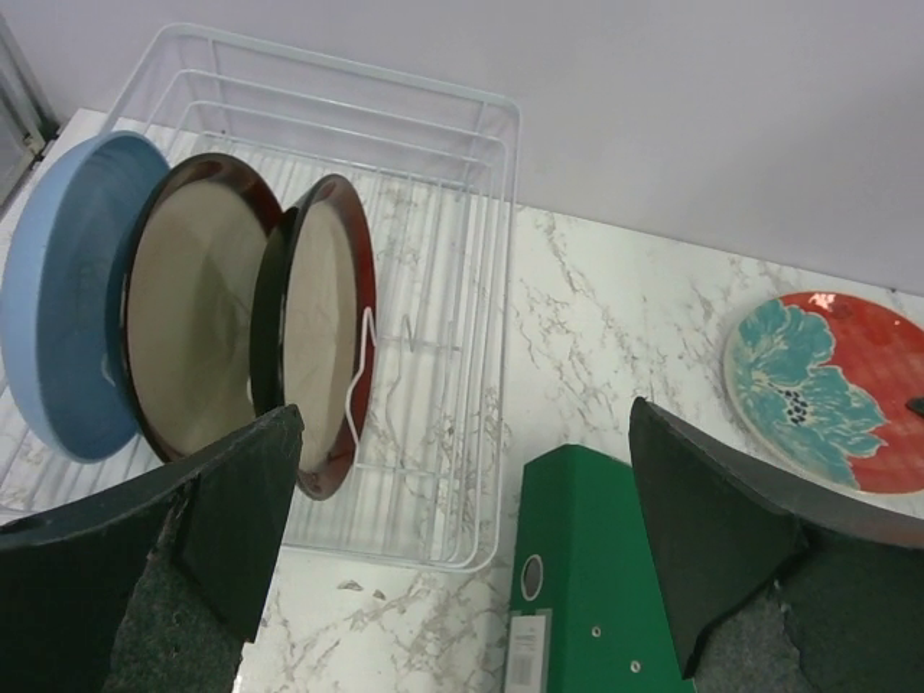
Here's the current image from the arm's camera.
I need to move sideways to line up with the light blue plate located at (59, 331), and the move is 212 mm left.
